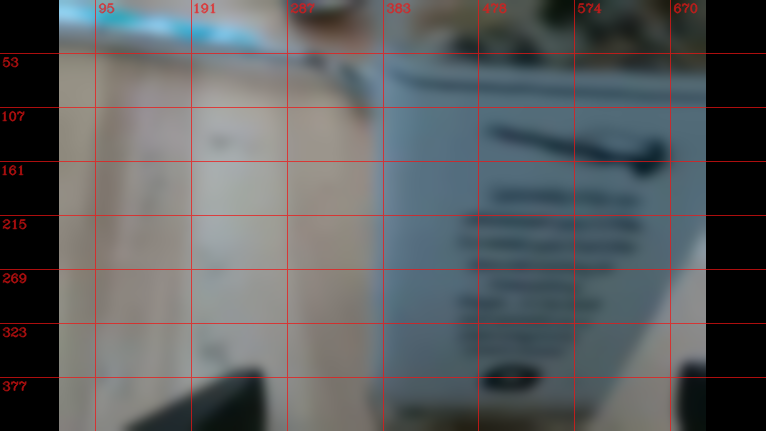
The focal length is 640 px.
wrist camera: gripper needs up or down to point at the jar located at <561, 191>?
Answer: Up.
